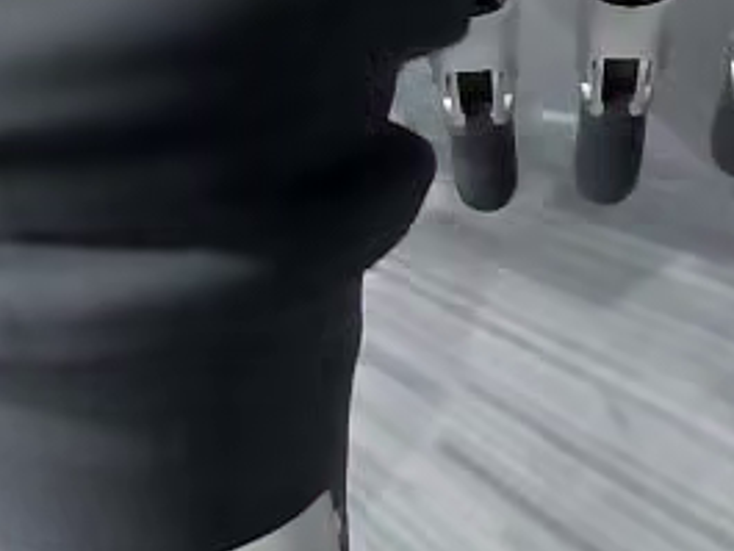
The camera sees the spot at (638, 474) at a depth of 74 centimetres.
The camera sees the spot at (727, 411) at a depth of 69 centimetres.
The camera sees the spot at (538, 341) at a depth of 91 centimetres.
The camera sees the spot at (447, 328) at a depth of 104 centimetres.
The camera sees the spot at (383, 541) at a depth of 98 centimetres.
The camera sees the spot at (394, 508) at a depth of 99 centimetres.
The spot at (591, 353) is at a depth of 84 centimetres.
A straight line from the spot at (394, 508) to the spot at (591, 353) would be 32 centimetres long.
